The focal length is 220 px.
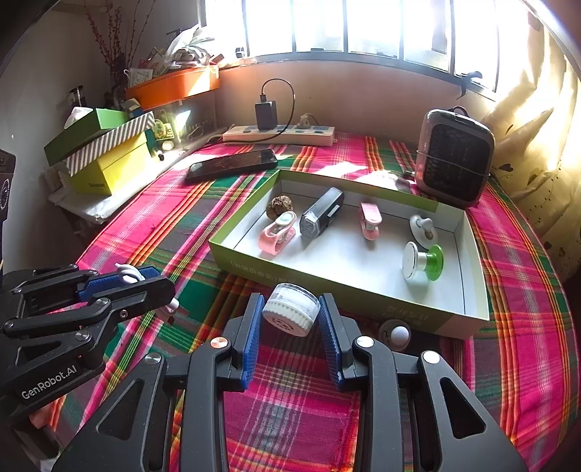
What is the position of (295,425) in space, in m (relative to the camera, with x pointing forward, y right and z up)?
(0.108, 0.004, -0.116)

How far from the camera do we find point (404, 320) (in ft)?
0.468

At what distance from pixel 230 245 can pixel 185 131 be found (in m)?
0.472

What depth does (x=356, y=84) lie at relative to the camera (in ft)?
1.399

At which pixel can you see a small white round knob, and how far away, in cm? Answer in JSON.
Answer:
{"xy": [395, 334], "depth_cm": 12.2}

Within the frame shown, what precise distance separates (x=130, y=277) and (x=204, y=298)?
0.274ft

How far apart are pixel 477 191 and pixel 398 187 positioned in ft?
0.411

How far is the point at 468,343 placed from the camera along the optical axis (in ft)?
0.426

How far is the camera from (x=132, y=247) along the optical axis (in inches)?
9.28

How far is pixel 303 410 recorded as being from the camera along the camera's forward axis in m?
0.116

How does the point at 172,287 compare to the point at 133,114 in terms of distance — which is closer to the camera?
the point at 172,287

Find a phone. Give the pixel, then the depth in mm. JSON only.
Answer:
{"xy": [231, 165], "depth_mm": 347}

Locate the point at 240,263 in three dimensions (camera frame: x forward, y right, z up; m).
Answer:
(0.178, -0.039, -0.016)

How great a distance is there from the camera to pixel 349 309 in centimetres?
16.1

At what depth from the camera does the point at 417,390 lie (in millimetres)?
58

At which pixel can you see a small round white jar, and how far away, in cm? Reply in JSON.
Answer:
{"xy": [290, 308], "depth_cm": 10.2}

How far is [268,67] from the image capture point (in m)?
0.461

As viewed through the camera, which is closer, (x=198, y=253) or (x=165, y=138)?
(x=198, y=253)

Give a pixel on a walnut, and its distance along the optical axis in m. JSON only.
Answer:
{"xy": [278, 206], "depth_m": 0.227}

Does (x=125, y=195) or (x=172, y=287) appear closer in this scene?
(x=172, y=287)

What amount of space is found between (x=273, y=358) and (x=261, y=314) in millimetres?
60

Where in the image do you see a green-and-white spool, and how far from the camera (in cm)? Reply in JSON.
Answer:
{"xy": [423, 261], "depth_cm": 16.5}

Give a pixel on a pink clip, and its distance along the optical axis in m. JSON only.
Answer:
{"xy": [277, 235], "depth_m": 0.199}
